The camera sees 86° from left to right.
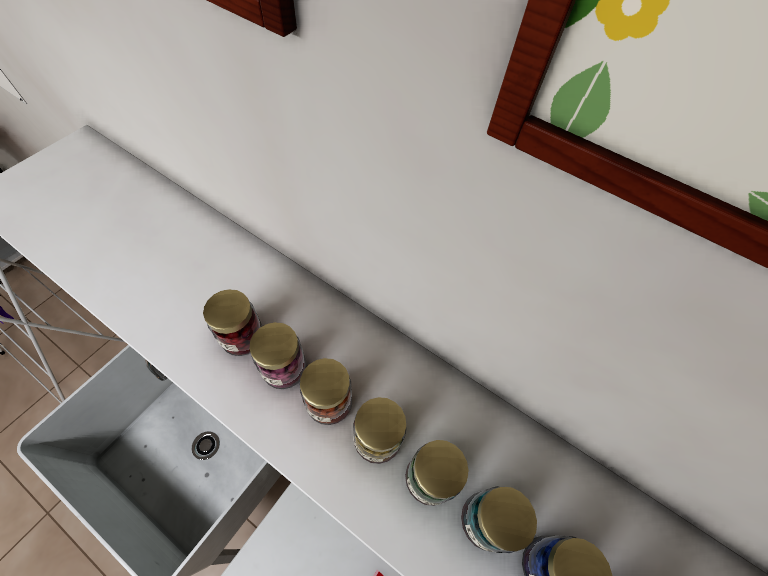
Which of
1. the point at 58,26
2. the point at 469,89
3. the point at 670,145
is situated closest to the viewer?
the point at 670,145

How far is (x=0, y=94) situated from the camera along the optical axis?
3.378 ft

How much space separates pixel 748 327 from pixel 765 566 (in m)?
0.391

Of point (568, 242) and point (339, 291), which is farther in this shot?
point (339, 291)

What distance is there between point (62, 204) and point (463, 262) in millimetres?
682

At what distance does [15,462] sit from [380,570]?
1.823m

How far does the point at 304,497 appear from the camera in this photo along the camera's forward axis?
1058 millimetres

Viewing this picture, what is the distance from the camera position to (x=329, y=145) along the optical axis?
39.2cm

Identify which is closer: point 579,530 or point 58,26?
point 579,530

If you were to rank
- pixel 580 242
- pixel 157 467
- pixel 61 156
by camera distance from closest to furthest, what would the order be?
pixel 580 242
pixel 61 156
pixel 157 467

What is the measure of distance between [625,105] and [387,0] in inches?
6.08

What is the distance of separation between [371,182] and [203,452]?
1317 millimetres

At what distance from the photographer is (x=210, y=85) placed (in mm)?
440

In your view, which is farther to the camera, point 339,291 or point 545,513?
point 339,291

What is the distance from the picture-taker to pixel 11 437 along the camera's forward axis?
1875 millimetres

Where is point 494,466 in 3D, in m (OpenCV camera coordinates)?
(0.136, 0.220, 0.509)

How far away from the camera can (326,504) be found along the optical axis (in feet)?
1.570

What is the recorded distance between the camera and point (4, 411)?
193.1cm

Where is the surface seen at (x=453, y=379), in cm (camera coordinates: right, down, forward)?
(9.5, 12.5, 56.4)

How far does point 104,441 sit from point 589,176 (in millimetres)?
1609

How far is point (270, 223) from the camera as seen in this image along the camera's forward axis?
60.2cm

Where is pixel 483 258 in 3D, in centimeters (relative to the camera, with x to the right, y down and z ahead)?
(9.0, -2.7, 37.5)

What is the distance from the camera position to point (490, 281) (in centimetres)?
39.2
